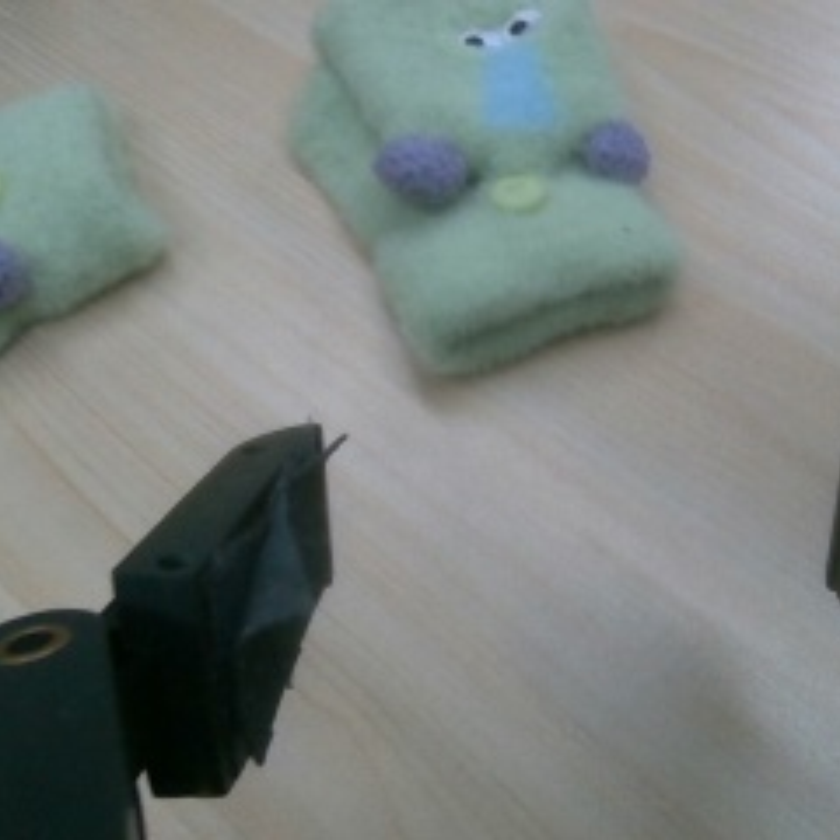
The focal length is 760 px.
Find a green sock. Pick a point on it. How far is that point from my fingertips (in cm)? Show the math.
Where the fingertips would meet: pixel (569, 464), depth ≈ 11.2 cm
Green sock: pixel (467, 145), depth ≈ 16.1 cm
Forward = object depth − fingertip depth = 16.1 − 11.2 = 4.9 cm
Right of the fingertips ≈ -1.8 cm
Down from the fingertips ≈ -6.5 cm
Straight-line distance = √(forward² + right² + down²) = √(4.9² + (-1.8)² + (-6.5)²) = 8.3 cm
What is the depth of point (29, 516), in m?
0.15
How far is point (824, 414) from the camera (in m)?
0.15
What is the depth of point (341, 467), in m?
0.15
